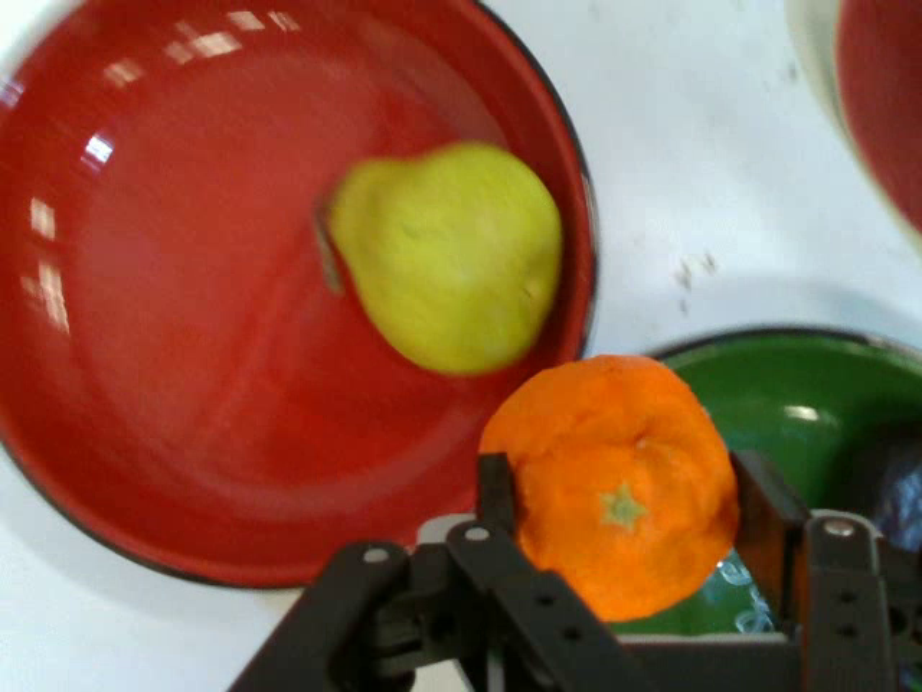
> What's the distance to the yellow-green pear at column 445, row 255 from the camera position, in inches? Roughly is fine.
11in.
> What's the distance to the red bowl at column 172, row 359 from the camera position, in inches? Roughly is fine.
14in.
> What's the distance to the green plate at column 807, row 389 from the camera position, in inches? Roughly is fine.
13in.
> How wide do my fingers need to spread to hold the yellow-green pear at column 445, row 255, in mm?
I'd estimate 75mm.
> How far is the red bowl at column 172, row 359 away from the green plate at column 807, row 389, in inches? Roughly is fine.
Around 10in, point to point.
